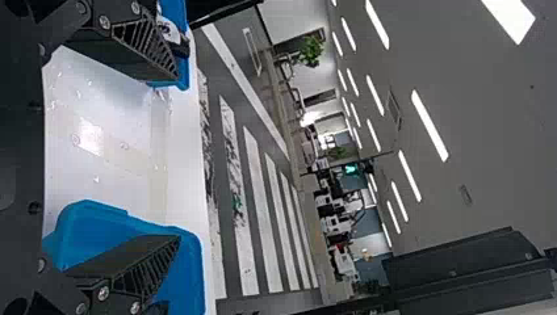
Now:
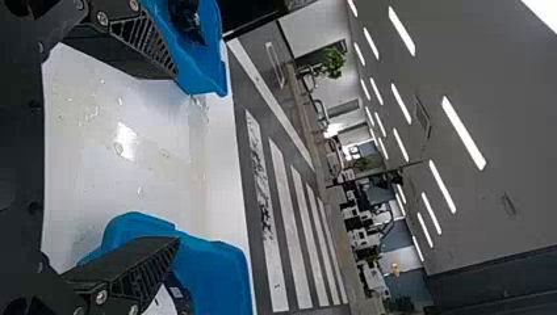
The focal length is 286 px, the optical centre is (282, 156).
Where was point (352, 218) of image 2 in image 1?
[325, 206]
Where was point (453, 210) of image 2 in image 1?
[419, 199]
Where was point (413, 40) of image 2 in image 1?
[387, 34]
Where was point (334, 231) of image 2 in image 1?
[307, 218]
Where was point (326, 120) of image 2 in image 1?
[302, 109]
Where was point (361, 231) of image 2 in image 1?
[334, 218]
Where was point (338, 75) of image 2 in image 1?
[315, 64]
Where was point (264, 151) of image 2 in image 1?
[238, 139]
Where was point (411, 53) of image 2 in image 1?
[386, 47]
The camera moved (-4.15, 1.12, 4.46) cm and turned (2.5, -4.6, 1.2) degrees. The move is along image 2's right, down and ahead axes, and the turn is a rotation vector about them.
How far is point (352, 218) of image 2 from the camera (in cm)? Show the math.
Same point in image 1: (325, 206)
Lens distortion: small
Corrected for the turn = (325, 206) rotated by (-2.5, 4.6, -1.2) degrees = (351, 219)
Disparity in x = 351 - 352 = -1 px, too small to triangulate
Depth by eye ≈ 935.5 cm
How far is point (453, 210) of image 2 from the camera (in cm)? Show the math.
Same point in image 1: (419, 199)
Lens distortion: small
Corrected for the turn = (419, 199) rotated by (-2.5, 4.6, -1.2) degrees = (451, 211)
Disparity in x = 451 - 453 = -2 px, too small to triangulate
Depth by eye ≈ 596.4 cm
